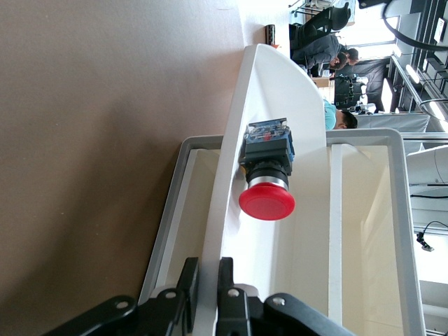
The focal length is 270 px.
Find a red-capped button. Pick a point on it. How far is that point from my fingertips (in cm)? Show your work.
Where the fingertips would meet: pixel (209, 273), depth: about 16.4 cm
Red-capped button: pixel (267, 202), depth: about 19.3 cm
Ahead = object depth - fingertip depth = 19.3 - 16.4 = 2.9 cm
Right of the fingertips: about 3.9 cm
Down from the fingertips: about -4.0 cm
Total distance = sqrt(ahead^2 + right^2 + down^2) = sqrt(2.9^2 + 3.9^2 + (-4.0)^2) = 6.3 cm
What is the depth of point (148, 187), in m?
0.335
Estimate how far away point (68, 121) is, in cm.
23.0
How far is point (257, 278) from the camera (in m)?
0.270
